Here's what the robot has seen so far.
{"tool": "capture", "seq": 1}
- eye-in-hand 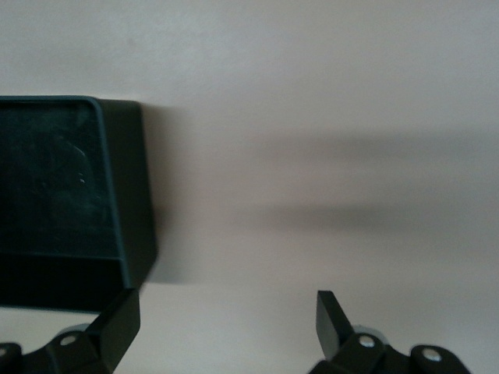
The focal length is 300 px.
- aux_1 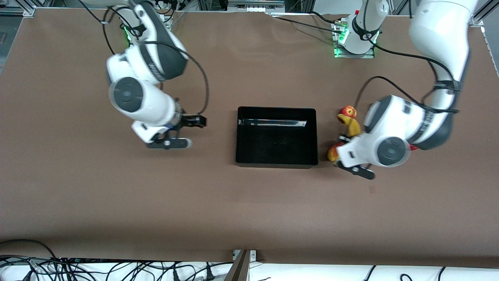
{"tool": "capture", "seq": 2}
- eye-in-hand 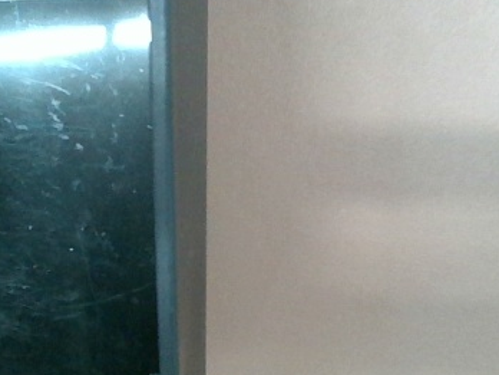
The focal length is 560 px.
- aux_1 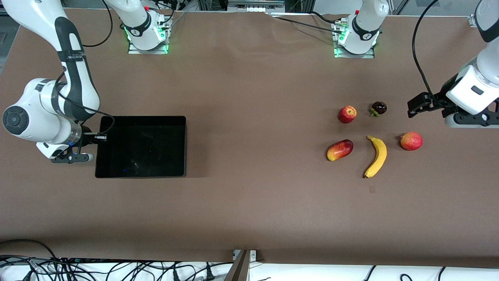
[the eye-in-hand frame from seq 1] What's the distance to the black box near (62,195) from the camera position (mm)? around 408 mm
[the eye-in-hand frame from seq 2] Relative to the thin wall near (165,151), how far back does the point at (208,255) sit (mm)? around 148 mm
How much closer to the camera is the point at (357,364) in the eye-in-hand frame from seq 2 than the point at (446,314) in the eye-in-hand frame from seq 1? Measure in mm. 139 mm
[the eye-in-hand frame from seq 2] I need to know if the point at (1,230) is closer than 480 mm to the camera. yep
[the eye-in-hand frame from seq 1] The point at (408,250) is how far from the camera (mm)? around 388 mm
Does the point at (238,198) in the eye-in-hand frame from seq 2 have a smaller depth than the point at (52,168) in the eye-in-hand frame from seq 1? yep
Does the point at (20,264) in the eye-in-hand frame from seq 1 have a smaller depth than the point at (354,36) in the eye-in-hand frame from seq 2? nope
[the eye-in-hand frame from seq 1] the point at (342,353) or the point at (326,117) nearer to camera the point at (342,353)
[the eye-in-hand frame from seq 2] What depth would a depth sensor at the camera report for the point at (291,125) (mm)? around 245 mm
